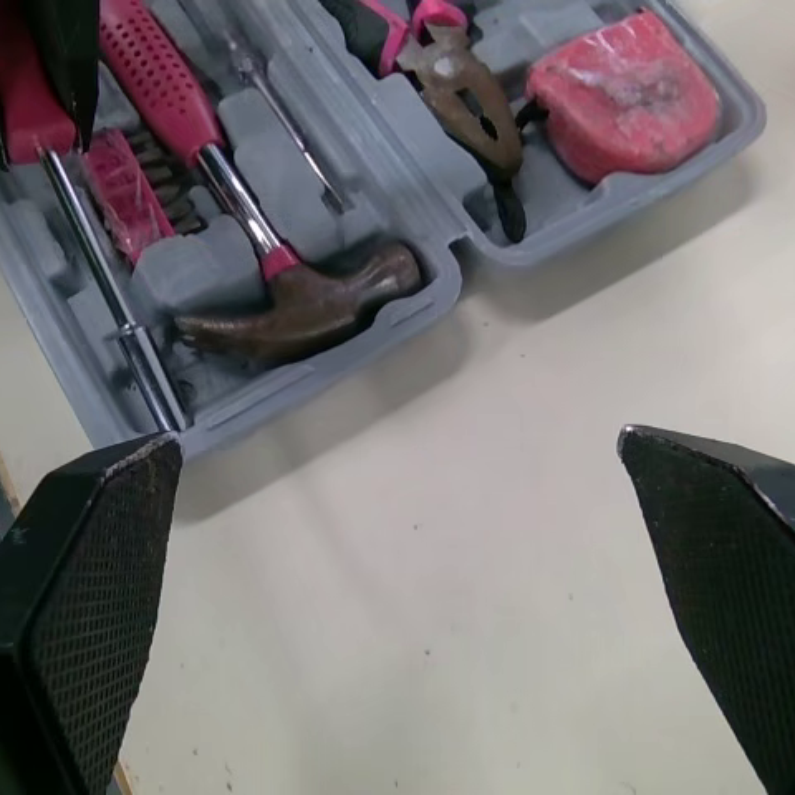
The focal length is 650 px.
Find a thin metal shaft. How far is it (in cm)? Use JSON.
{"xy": [136, 343], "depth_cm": 18.4}
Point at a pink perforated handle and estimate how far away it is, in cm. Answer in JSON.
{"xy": [139, 53], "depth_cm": 21.8}
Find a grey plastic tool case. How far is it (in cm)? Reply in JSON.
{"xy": [419, 191], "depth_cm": 20.0}
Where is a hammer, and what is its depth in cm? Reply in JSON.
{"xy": [317, 310], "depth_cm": 18.6}
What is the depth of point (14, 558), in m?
0.062
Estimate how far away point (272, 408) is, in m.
0.177
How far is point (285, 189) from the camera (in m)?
0.202
